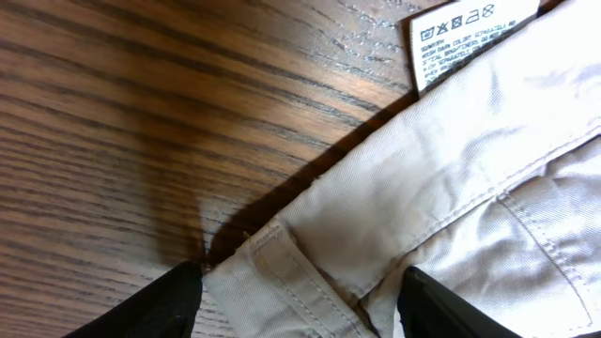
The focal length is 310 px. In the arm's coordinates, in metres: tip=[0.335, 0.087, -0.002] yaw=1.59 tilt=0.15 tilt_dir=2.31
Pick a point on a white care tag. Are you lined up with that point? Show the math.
White care tag: at (457, 29)
Spot straight below the gripper: (299, 277)
Error right in the image ≈ 0.041 m
Error up in the image ≈ 0.072 m
Image right, in the arm's axes = (cos(yaw), sin(yaw)) = (cos(1.59), sin(1.59)) = (-0.019, 1.000)
Image up, in the arm's axes = (-sin(yaw), cos(yaw)) = (-1.000, -0.019)
Move = error right × image right + error up × image up = 0.041 × (-0.019, 1.000) + 0.072 × (-1.000, -0.019) = (-0.073, 0.040) m
Target = tip + move = (0.335, 0.087) + (-0.073, 0.040) = (0.262, 0.127) m
Length of the move = √((-0.073)² + 0.040²) = 0.083 m
Lined up (within 0.02 m)? 0.083 ≥ 0.02, so no
